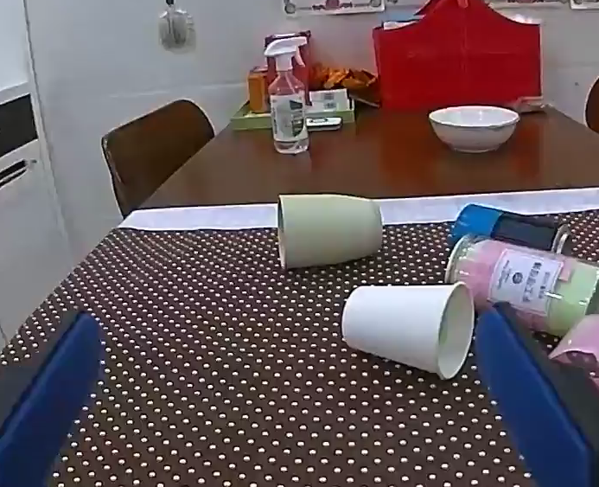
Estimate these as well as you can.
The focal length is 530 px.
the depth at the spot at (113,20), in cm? 141.8 centimeters from the camera.
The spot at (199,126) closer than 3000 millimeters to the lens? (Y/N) Y.
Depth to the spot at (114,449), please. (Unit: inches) It's roughly 13.8 inches from the lens.
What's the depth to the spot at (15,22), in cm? About 142.0 centimeters.
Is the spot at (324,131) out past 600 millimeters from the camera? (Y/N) Y.
